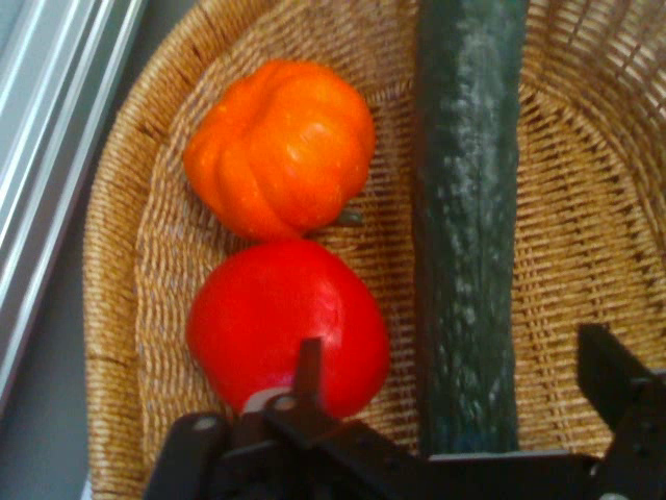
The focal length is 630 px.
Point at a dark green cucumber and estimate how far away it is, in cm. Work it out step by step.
Pixel: (465, 230)
Edges: (417, 225), (515, 227)
Size in pixels = sqrt((515 - 417)**2 + (227 - 225)**2) = 98 px
Physical size ~ 3.0 cm
Depth = focal length * physical size / size in pixels = 630 * 3.0 / 98 = 19.3 cm
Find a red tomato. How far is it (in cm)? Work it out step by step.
Pixel: (282, 324)
Edges: (188, 320), (386, 333)
Size in pixels = sqrt((386 - 188)**2 + (333 - 320)**2) = 198 px
Physical size ~ 7.3 cm
Depth = focal length * physical size / size in pixels = 630 * 7.3 / 198 = 23.2 cm
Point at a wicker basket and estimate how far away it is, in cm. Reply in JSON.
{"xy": [126, 314], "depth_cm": 26.3}
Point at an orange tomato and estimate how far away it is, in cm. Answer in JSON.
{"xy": [279, 146], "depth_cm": 23.9}
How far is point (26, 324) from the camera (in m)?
0.339
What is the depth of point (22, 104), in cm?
37.0
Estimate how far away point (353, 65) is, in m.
0.299
